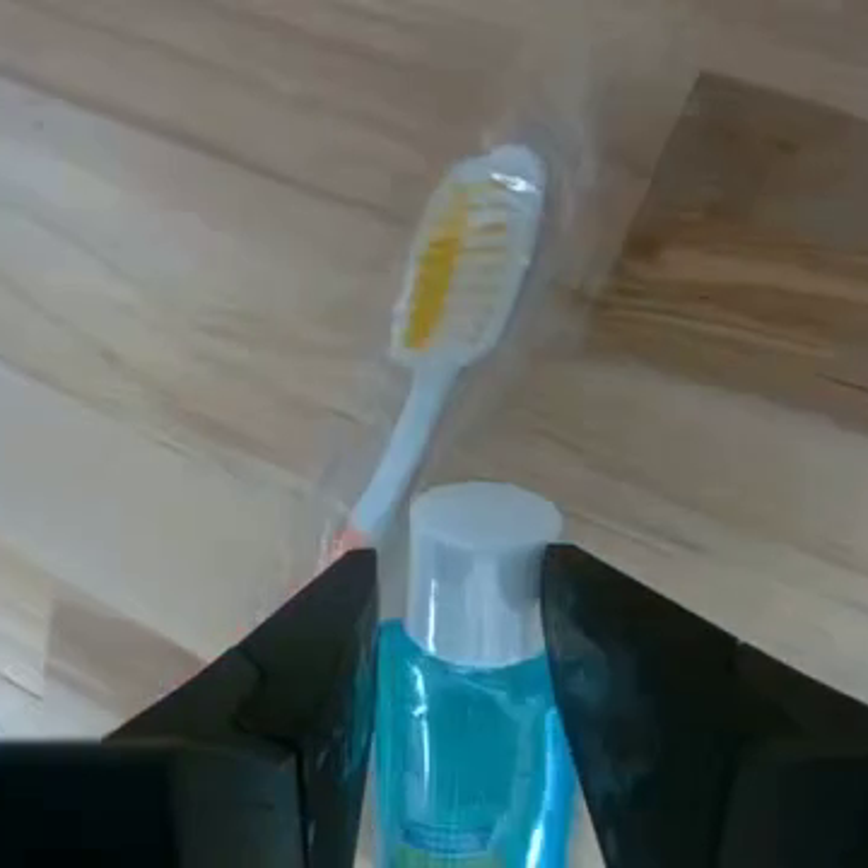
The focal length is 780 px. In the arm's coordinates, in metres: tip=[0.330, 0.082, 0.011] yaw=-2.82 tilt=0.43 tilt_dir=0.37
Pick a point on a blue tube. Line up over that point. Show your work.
Blue tube: pixel (459, 700)
Spot straight below the gripper: (467, 577)
Gap right in the picture ≈ 0.000 m
Gap up in the picture ≈ -0.020 m
Picture right, in the arm's axes = (cos(yaw), sin(yaw)) = (cos(-2.82), sin(-2.82)) = (-0.949, -0.316)
Picture up, in the arm's axes = (-sin(yaw), cos(yaw)) = (0.316, -0.949)
Move = gap right × picture right + gap up × picture up = 0.000 × (-0.949, -0.316) + (-0.020) × (0.316, -0.949) = (-0.006, 0.019) m
New position = tip + move = (0.330, 0.082) + (-0.006, 0.019) = (0.324, 0.101) m
Distance to move = √((-0.006)² + 0.019²) = 0.01992 m
Lined up before the move (within 0.02 m)? 0.01992 < 0.02, so yes
